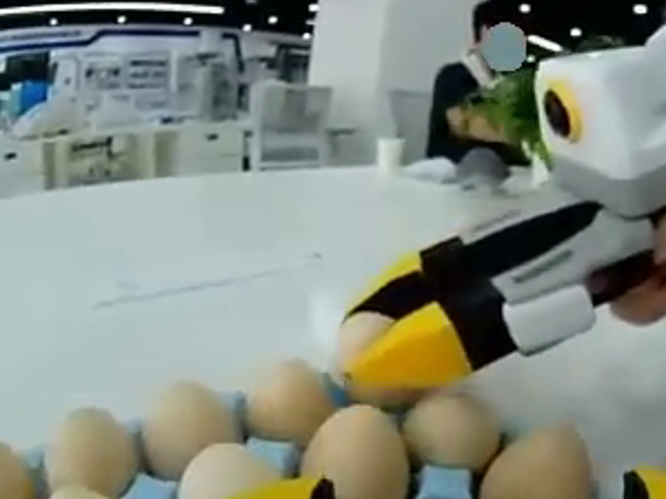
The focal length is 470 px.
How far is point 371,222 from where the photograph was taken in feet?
2.12

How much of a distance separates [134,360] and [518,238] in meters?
0.25

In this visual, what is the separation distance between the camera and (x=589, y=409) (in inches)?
9.38

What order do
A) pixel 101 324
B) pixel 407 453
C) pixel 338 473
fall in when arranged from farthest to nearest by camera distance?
pixel 101 324, pixel 407 453, pixel 338 473

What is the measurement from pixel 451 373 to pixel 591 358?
18.9cm

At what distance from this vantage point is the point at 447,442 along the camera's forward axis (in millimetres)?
160

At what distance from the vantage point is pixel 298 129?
9.709ft

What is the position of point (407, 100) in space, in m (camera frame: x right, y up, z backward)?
(0.267, 0.573, -1.744)

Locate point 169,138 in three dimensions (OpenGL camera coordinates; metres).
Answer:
(-0.996, 0.636, -2.640)

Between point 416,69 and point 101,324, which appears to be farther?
point 416,69

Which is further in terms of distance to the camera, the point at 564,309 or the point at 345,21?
the point at 345,21

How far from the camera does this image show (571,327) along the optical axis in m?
0.15

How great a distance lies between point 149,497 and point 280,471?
0.05m

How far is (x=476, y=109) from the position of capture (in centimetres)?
85.2

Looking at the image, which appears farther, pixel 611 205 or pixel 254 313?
pixel 254 313

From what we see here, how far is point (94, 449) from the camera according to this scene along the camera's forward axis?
0.468 feet

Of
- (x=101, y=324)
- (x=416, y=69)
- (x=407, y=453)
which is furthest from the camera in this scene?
(x=416, y=69)

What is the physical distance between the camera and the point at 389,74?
3.13 meters

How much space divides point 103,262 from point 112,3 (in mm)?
6562

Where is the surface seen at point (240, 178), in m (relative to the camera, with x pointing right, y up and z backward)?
(-0.194, 0.143, -0.955)

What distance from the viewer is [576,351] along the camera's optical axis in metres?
0.30

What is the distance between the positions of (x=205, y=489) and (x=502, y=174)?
93.3 cm

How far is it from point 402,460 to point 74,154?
593.4 centimetres
